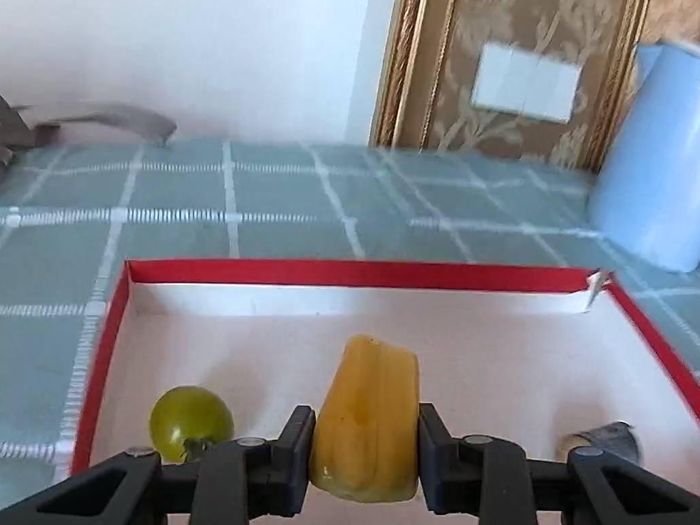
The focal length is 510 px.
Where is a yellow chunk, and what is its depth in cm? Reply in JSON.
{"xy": [363, 458], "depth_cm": 12.2}
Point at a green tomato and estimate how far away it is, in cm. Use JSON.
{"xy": [191, 418], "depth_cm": 18.2}
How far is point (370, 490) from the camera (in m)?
0.121
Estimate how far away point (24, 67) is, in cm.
50.5
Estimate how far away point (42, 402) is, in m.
0.206
